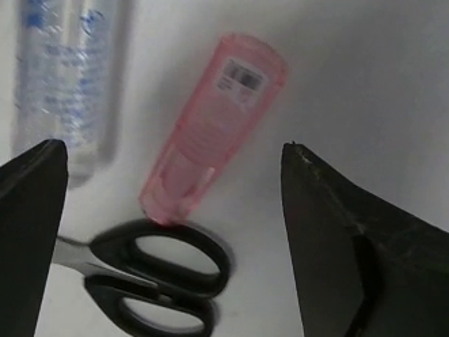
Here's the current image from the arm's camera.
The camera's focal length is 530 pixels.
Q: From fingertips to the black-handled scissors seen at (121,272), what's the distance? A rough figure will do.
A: Distance is 11 centimetres.
